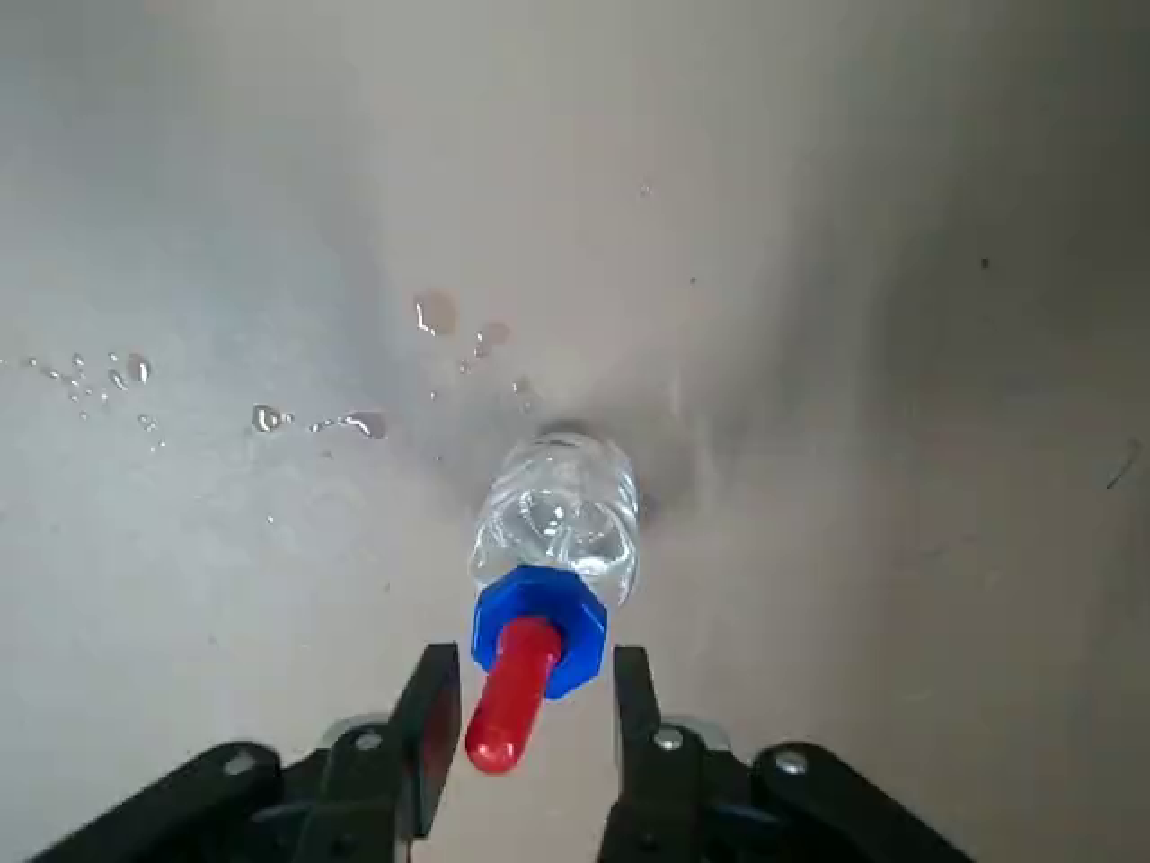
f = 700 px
Query: What would you say the width of the red dropper bulb near (529,648) is, in centimeters?
Result: Around 1.3 cm
Query: Tell me the distance between the camera and the red dropper bulb near (529,648). Use centimeters.
Result: Around 16.4 cm
